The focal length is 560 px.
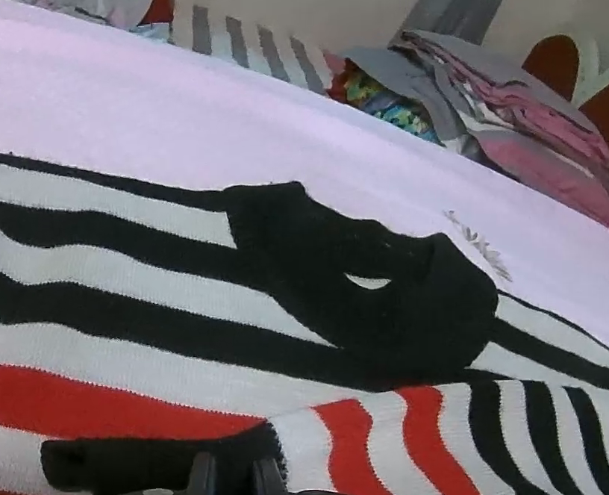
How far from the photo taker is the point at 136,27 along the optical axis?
3.505 ft

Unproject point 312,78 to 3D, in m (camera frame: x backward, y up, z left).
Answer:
(-1.417, 0.442, -0.028)

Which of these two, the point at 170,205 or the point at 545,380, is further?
the point at 545,380

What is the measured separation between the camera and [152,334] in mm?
177

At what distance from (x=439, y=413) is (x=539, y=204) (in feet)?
1.15

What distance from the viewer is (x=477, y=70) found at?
3.519 feet

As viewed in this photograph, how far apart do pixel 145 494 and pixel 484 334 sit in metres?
0.22

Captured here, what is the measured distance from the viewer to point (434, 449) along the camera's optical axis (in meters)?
0.19

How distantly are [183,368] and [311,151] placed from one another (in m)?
0.20

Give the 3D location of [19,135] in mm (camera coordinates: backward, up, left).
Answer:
(-230, 56, 128)

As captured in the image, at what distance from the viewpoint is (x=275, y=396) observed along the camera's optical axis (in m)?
0.18

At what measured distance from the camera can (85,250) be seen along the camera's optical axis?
0.625 feet

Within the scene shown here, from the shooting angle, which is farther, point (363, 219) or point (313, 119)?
point (313, 119)

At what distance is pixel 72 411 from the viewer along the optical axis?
14.2 centimetres

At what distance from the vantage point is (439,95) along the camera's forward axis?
3.562 ft

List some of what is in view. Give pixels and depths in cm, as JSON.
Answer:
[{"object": "pink floral bedsheet", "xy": [10, 66], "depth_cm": 27.5}, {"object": "white knit sweater", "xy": [100, 298], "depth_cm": 17.8}]

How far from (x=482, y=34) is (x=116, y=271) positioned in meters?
1.85

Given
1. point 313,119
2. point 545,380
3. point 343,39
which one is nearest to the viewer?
point 545,380
